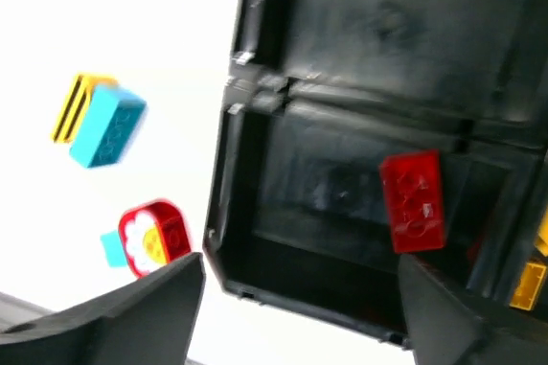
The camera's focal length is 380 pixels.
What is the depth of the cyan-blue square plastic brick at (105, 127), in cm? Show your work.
Actual size: about 3.6 cm
Opposite edges: (84, 117), (128, 139)
Size in pixels = sqrt((128 - 84)^2 + (139 - 117)^2) = 49 px
Depth = focal length * actual size / size in pixels = 380 * 3.6 / 49 = 27.9 cm
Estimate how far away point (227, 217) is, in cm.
25.3
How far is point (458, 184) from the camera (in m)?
0.25
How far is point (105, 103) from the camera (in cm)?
26.2
